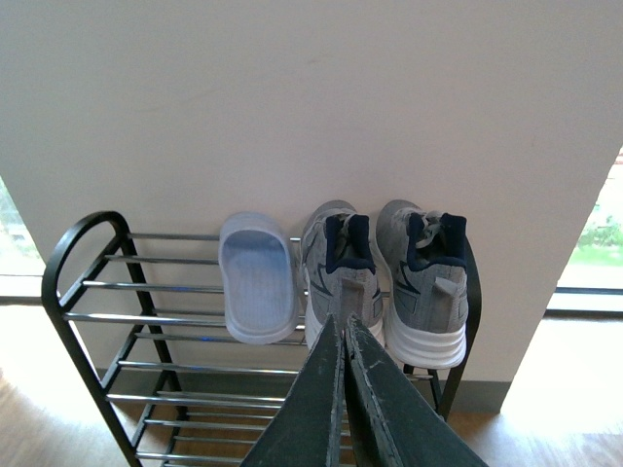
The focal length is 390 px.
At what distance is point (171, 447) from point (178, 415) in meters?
0.062

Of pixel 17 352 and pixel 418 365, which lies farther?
pixel 17 352

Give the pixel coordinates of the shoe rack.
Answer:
(88,321)

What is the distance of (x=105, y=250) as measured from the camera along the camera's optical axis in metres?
0.531

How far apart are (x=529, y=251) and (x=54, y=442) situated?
1.037 metres

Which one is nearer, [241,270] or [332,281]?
[332,281]

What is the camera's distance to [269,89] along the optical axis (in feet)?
1.582

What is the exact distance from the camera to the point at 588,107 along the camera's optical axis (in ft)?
1.606

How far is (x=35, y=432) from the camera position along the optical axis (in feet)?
2.863

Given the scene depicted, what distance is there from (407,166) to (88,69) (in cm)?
42.7

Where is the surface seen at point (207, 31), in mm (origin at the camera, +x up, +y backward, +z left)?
(241, -449, 121)

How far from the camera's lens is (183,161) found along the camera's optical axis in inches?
21.23

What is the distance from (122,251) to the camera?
1.885 feet

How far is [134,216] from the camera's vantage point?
0.590 meters

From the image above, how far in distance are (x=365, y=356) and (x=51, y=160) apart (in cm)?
61.3

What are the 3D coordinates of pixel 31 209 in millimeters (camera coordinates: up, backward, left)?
(44, -589, 430)

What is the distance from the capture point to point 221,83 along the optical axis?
0.481 meters

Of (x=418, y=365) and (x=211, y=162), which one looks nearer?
(x=418, y=365)
